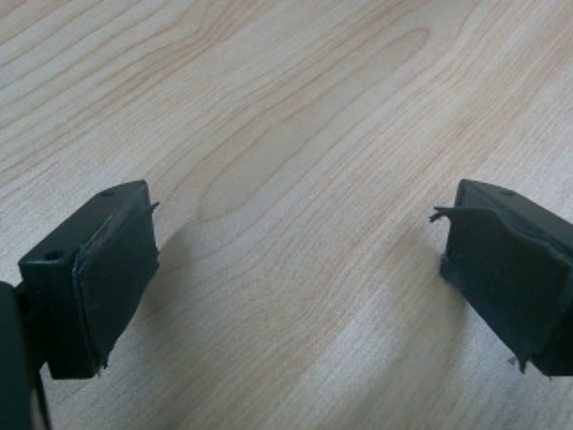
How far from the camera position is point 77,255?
62 millimetres

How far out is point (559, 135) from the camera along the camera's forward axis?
0.124m

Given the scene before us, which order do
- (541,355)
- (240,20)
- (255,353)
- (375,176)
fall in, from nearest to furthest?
(541,355) → (255,353) → (375,176) → (240,20)

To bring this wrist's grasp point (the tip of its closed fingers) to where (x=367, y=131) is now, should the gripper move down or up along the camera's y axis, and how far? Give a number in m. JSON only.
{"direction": "up", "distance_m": 0.032}

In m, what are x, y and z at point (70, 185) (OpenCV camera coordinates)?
(-0.063, -0.009, 0.110)

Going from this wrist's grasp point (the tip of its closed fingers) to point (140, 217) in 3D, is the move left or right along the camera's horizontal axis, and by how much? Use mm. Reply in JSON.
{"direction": "left", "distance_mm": 38}

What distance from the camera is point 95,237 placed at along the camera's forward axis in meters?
0.067

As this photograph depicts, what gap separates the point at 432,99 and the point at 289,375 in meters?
0.096

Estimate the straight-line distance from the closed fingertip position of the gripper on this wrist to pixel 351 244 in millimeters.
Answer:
13

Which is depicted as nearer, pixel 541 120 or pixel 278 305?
pixel 278 305

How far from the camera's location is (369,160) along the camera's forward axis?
0.117 metres

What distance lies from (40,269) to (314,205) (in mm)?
70

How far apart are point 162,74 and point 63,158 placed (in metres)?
0.042

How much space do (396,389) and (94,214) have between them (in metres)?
0.078

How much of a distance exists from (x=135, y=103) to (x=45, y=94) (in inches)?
1.19

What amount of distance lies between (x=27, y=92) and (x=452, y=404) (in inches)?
6.02

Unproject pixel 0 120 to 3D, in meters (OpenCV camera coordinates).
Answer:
(-0.090, -0.030, 0.118)

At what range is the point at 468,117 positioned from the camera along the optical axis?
126mm

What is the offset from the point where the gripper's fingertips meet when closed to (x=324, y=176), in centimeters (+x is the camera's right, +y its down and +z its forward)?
(0.5, -1.8, 0.2)

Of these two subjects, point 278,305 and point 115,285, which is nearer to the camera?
point 115,285

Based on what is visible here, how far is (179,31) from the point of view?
0.447 feet

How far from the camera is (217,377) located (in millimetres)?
92

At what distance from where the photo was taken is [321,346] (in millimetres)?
96

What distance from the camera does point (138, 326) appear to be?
0.096 m

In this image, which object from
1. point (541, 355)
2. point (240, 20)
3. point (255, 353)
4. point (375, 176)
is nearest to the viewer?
point (541, 355)

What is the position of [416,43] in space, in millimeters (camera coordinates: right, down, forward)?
(46, -60, 138)
